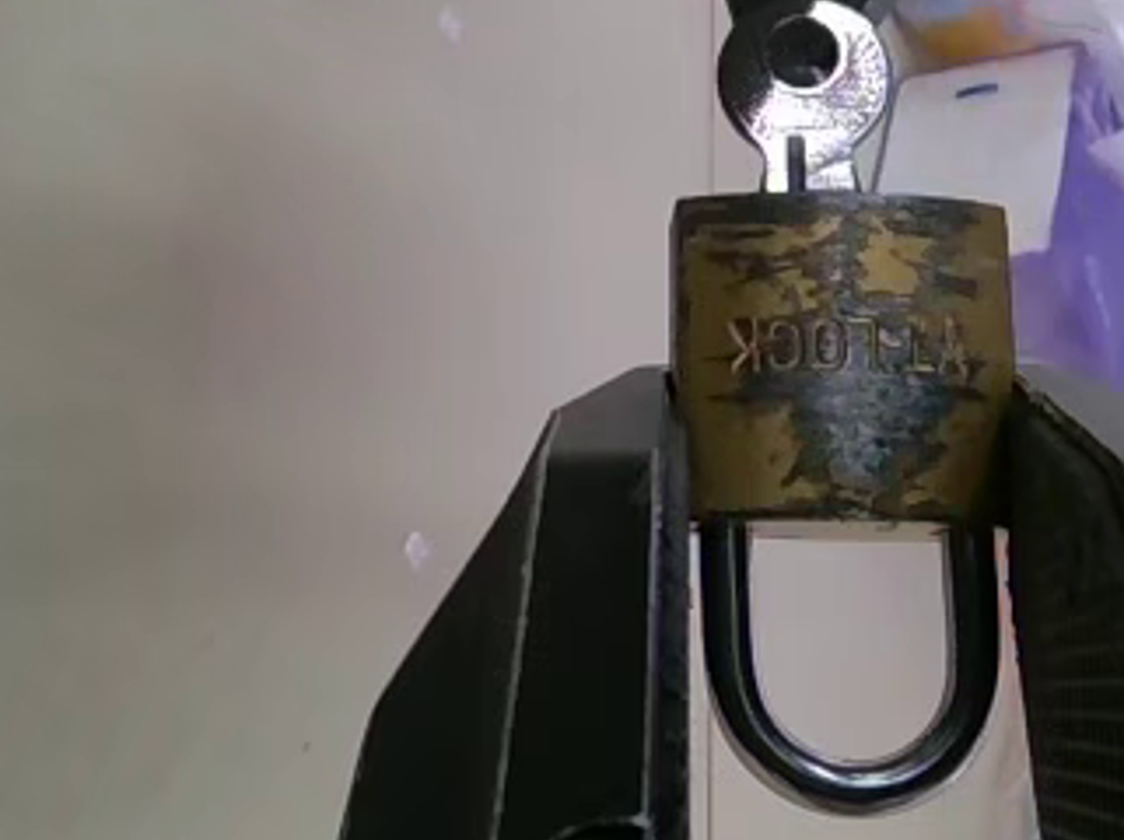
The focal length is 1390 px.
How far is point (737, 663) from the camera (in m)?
0.095
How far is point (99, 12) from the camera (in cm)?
16.5
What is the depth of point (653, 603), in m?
0.070
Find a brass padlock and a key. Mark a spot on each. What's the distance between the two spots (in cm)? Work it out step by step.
Brass padlock: at (849, 358), depth: about 9.4 cm
Key: at (810, 75), depth: about 10.6 cm
Offset in the image plane: about 2.2 cm
Depth offset = 10.6 - 9.4 = 1.2 cm
Total distance = sqrt(offset in the image plane^2 + depth offset^2) = sqrt(2.2^2 + 1.2^2) = 2.5 cm
